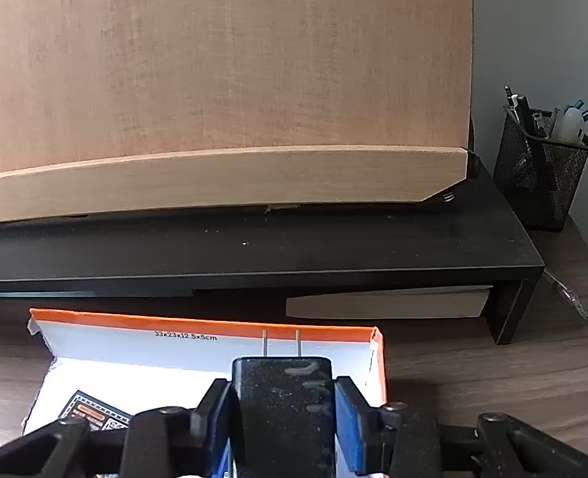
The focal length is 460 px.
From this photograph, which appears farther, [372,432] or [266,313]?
[266,313]

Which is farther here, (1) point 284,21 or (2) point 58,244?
(2) point 58,244

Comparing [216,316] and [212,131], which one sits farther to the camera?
[216,316]

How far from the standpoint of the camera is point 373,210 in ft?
0.970

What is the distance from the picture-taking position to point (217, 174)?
283mm

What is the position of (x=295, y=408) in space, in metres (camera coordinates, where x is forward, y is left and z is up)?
(0.125, -0.001, -0.049)

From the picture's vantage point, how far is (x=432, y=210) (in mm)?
298

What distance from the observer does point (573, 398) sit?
0.853 ft

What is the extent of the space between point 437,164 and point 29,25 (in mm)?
287

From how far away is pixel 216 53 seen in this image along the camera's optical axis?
0.869 ft

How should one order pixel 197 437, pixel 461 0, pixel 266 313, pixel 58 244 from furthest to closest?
pixel 266 313 → pixel 58 244 → pixel 461 0 → pixel 197 437

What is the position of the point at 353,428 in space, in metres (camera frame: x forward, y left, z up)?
(0.099, -0.014, -0.043)

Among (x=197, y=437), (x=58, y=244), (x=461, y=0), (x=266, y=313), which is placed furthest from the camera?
(x=266, y=313)

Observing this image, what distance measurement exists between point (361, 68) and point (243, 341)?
0.595ft

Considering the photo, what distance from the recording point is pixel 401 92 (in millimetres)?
275

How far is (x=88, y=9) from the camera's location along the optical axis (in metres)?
0.249

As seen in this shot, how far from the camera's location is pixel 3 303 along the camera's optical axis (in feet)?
1.119

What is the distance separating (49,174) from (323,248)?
0.622 ft

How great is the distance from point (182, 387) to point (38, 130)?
0.203 metres

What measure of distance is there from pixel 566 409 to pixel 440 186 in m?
0.174

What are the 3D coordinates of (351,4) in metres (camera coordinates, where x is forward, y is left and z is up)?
(0.254, -0.036, 0.144)

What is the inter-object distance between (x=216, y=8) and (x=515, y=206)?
12.71 inches

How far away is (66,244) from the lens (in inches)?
11.04
